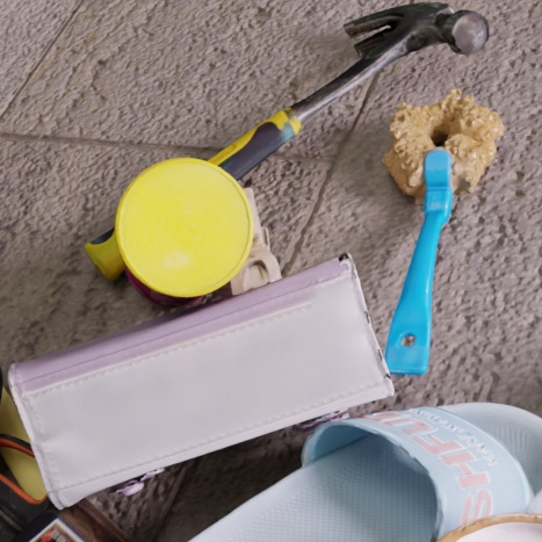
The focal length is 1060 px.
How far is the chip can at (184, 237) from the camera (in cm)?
64.6
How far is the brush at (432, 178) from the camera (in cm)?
69.3
